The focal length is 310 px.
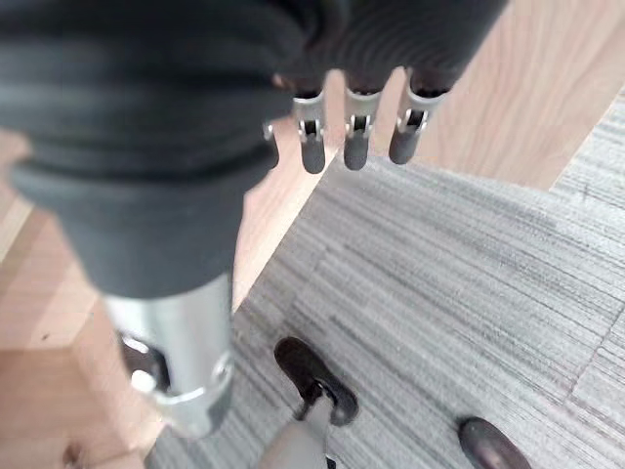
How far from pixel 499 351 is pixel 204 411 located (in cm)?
55.9

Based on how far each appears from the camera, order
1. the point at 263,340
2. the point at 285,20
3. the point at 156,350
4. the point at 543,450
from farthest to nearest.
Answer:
the point at 263,340 → the point at 543,450 → the point at 156,350 → the point at 285,20

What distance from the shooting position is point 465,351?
0.522 meters

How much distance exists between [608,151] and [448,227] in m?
0.287

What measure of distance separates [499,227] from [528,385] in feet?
0.866

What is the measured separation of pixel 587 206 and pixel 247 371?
699mm

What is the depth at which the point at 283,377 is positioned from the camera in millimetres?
631

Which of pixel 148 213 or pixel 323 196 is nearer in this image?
pixel 148 213

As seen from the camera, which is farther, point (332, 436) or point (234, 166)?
point (332, 436)

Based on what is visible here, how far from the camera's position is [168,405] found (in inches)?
3.46

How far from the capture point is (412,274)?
587 millimetres

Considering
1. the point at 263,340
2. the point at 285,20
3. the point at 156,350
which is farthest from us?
the point at 263,340

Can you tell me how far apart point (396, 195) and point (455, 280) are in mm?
200

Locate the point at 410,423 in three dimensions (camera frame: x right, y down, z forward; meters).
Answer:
(0.201, 0.308, 0.548)

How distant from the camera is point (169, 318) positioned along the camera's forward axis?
0.244 feet

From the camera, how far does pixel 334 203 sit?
2.231ft

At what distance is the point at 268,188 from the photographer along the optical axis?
64.8 centimetres

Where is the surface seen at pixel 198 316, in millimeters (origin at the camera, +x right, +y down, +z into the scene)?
(-25, 17, 78)

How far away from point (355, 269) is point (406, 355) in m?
0.183

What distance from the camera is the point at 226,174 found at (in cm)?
6.0

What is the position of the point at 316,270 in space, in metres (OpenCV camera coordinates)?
(0.042, 0.045, 0.656)

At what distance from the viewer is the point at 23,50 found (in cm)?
4.2

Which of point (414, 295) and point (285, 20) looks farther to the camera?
point (414, 295)
